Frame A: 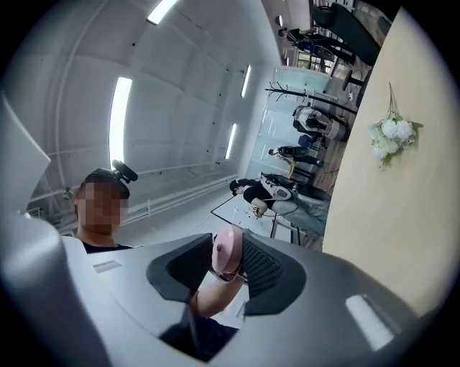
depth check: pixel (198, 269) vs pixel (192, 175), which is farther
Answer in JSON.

{"estimate": "pixel (192, 175)"}

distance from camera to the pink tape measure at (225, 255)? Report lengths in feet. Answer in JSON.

{"estimate_ft": 0.3}

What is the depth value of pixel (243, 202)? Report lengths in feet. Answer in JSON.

{"estimate_ft": 6.8}

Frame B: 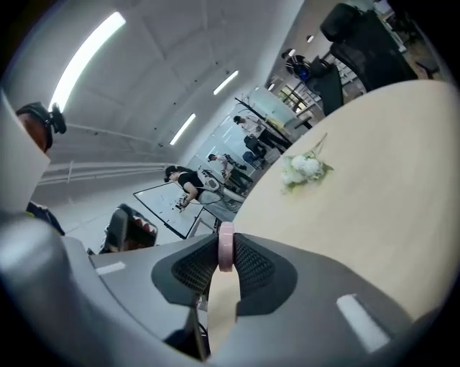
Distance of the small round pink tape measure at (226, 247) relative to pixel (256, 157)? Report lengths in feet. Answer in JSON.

{"estimate_ft": 12.6}

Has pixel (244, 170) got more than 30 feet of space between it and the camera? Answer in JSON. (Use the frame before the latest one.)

{"estimate": false}

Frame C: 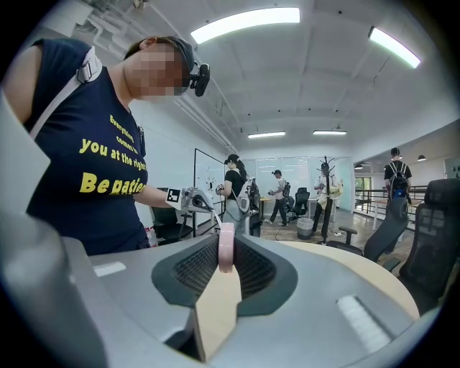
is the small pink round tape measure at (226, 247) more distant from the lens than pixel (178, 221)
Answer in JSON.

{"estimate": false}

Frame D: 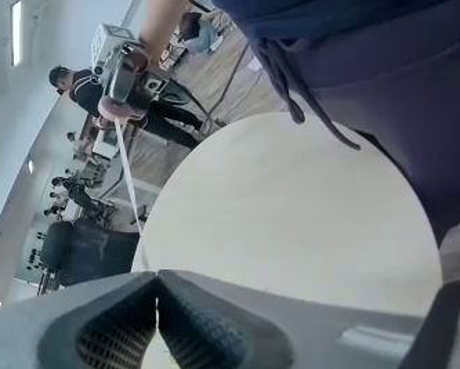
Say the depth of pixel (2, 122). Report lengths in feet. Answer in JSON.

{"estimate_ft": 7.5}

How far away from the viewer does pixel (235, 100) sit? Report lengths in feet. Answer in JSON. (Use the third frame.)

{"estimate_ft": 9.1}

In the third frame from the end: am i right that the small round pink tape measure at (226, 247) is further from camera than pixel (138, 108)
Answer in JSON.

{"estimate": false}

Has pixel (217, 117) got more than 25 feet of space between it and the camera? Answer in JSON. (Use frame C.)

{"estimate": false}

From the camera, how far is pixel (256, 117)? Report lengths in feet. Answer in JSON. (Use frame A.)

{"estimate_ft": 13.2}

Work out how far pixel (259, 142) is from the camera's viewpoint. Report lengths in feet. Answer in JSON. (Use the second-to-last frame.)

{"estimate_ft": 14.9}

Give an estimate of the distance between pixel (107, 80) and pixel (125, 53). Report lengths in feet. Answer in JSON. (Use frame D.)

{"estimate_ft": 0.2}

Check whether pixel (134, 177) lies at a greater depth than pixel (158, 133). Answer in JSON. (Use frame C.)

{"estimate": false}

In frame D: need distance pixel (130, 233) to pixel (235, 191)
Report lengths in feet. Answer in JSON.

{"estimate_ft": 4.0}

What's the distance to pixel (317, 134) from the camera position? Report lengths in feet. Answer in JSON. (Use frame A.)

{"estimate_ft": 7.8}

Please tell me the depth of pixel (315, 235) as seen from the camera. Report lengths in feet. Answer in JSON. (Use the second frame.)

{"estimate_ft": 0.6}

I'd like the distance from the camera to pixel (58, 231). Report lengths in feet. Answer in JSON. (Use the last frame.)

{"estimate_ft": 3.5}

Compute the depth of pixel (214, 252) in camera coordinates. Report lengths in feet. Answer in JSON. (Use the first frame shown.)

{"estimate_ft": 0.3}

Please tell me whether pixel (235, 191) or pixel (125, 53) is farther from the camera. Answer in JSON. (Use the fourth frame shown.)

{"estimate": "pixel (235, 191)"}

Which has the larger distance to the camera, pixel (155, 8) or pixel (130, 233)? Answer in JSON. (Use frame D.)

{"estimate": "pixel (130, 233)"}

